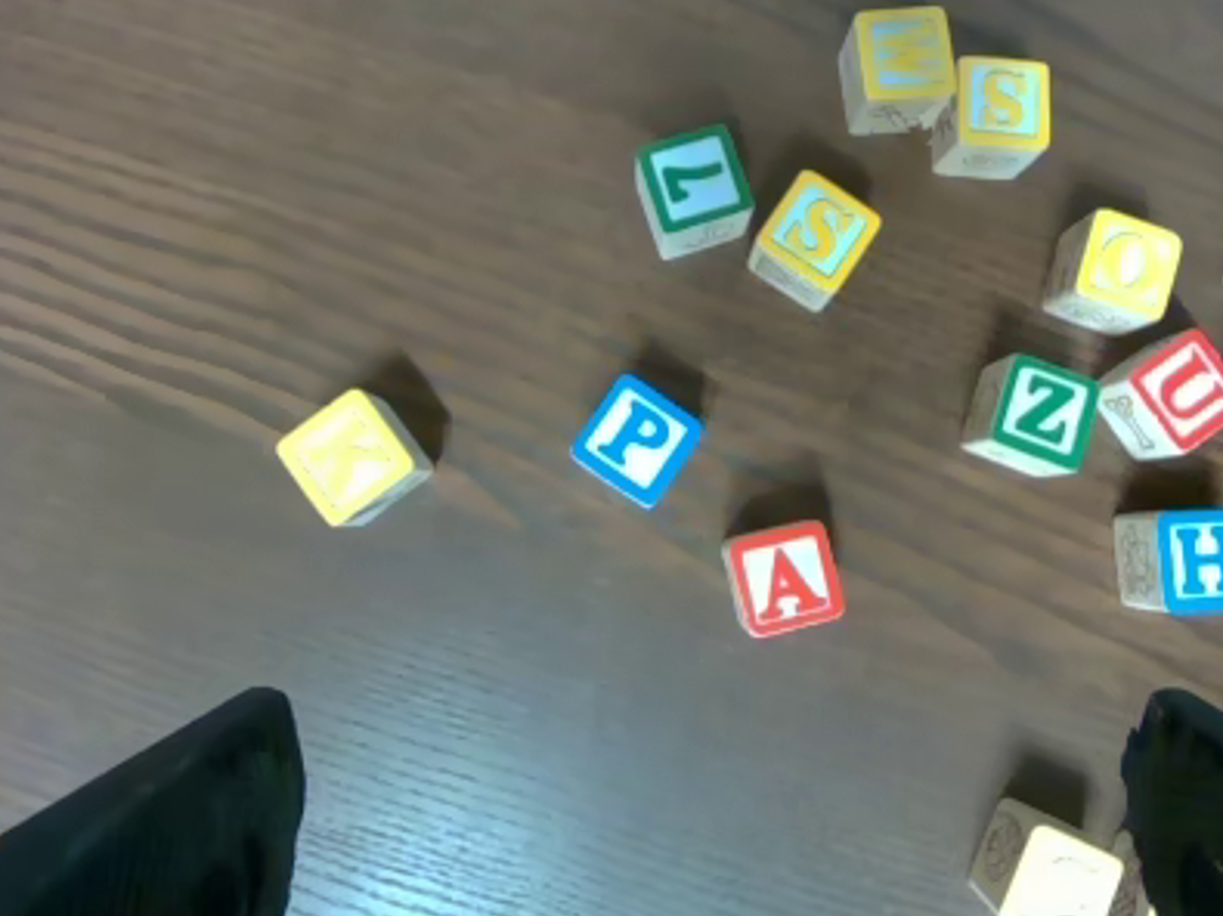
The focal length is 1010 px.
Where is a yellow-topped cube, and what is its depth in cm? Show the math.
Location: (896, 57)
Edges: (891, 11), (902, 132)
Span in pixels = sqrt((902 - 891)^2 + (132 - 11)^2) = 121 px
Physical span: about 3.8 cm
Depth = focal length * physical span / span in pixels = 1010 * 3.8 / 121 = 31.7 cm
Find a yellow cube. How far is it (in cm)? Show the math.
Location: (351, 456)
Edges: (319, 410), (388, 505)
Span in pixels = sqrt((388 - 319)^2 + (505 - 410)^2) = 117 px
Physical span: about 3.5 cm
Depth = focal length * physical span / span in pixels = 1010 * 3.5 / 117 = 30.2 cm
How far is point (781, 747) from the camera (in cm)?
32.2
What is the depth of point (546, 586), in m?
0.32
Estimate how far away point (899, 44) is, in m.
0.32
